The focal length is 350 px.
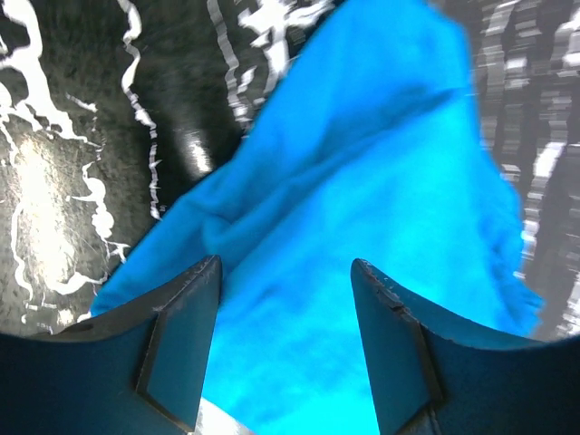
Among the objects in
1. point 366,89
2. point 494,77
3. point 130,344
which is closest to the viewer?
point 130,344

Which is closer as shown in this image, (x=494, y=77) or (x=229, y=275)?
(x=229, y=275)

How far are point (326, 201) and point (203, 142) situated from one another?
0.214 ft

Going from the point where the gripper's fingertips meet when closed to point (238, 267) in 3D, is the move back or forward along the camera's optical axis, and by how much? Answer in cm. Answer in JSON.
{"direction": "forward", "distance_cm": 2.0}

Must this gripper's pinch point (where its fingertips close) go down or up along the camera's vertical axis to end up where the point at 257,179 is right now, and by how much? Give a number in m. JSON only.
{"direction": "up", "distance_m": 0.039}

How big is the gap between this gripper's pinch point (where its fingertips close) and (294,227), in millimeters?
26

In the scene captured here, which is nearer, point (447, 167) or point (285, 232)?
point (285, 232)

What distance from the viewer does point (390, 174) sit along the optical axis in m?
0.178

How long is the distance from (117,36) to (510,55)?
223 mm

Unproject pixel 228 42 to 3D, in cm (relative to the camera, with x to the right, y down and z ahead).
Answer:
(-2.8, -8.0, 15.7)

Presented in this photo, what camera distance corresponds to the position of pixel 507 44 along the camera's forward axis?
0.215m

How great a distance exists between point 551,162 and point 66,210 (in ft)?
1.053

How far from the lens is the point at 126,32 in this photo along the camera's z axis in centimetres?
14.2

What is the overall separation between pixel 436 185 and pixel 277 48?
0.354 ft

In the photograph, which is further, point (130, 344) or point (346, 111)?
point (346, 111)

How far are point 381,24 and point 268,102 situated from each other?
0.067m

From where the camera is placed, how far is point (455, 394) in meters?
0.060

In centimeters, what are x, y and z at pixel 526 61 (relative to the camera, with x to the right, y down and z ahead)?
(15.1, -10.3, 22.4)

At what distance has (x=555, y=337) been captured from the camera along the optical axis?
0.360 metres

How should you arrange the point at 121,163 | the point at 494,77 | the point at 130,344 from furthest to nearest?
the point at 494,77
the point at 121,163
the point at 130,344

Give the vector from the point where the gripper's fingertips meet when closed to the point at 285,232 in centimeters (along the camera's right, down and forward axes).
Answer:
(-0.1, -1.4, 2.1)

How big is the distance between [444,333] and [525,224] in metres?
0.261

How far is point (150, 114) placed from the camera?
6.11 inches

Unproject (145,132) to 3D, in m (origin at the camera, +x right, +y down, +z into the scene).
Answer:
(-0.065, -0.039, 0.157)

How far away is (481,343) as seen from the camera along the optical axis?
0.062 metres

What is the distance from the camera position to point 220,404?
188 millimetres

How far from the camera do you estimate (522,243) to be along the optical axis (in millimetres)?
287
